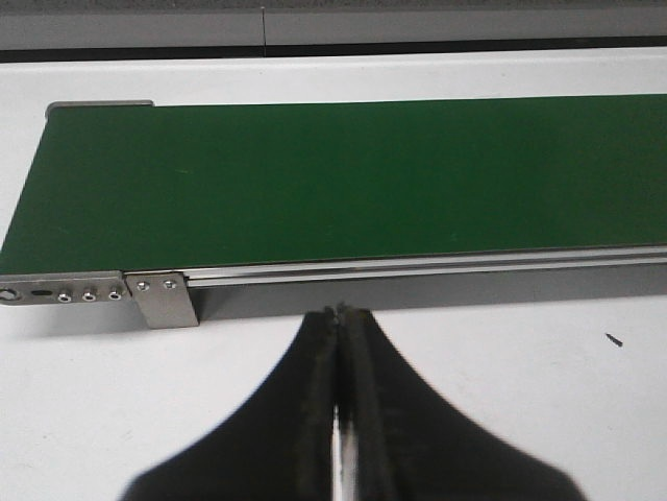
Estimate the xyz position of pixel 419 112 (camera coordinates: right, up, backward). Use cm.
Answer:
(6.8, 9.1, -40.7)

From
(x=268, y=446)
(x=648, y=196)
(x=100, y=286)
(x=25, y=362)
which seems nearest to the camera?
(x=268, y=446)

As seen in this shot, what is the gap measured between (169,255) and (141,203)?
0.160 feet

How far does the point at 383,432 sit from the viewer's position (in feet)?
0.225

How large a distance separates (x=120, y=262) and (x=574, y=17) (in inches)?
20.87

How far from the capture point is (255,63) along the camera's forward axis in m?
0.548

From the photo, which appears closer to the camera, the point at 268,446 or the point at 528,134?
the point at 268,446

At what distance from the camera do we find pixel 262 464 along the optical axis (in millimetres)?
61

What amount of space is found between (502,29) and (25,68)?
0.505 meters

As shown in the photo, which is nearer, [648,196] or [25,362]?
[25,362]

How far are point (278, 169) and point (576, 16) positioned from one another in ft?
1.345

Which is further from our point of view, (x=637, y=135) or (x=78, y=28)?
(x=78, y=28)

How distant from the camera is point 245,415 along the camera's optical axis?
0.245 feet

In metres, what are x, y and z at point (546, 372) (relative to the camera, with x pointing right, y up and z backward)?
(0.147, -0.100, -0.356)

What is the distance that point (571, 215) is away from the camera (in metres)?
0.349

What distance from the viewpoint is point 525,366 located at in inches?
14.05

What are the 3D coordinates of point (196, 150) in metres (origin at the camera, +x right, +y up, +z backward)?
(-0.100, 0.055, -0.371)

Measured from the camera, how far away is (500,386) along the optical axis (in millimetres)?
348

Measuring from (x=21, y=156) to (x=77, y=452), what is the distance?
0.269 meters

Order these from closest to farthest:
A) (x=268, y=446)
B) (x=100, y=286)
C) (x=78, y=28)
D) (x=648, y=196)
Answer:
(x=268, y=446) → (x=100, y=286) → (x=648, y=196) → (x=78, y=28)

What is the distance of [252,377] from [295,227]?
105 millimetres

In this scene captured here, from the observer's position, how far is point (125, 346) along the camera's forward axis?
1.153ft

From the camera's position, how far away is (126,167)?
1.175ft
